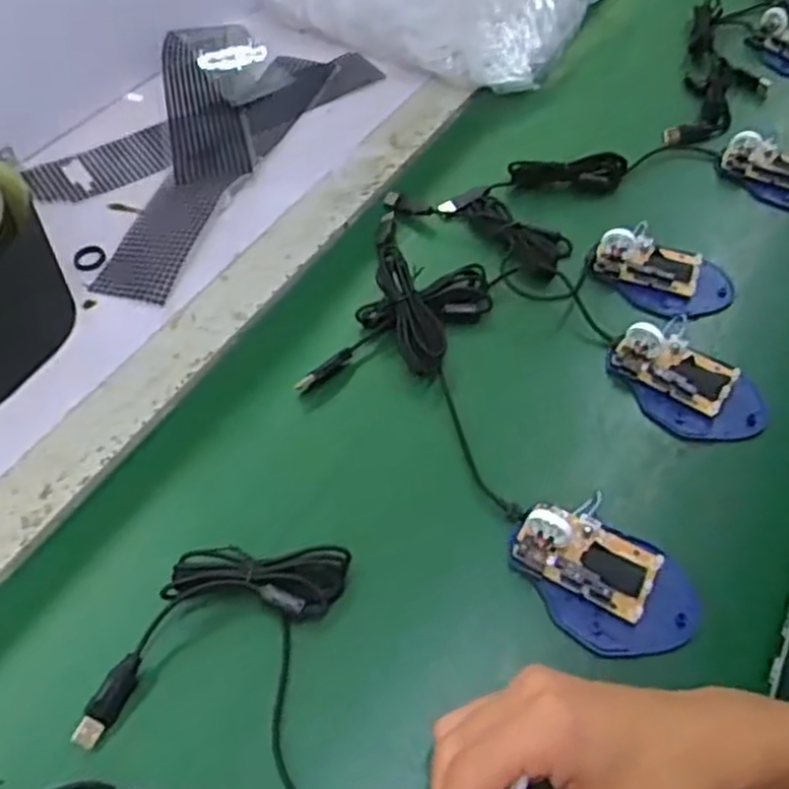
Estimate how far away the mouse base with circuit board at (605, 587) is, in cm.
44.2
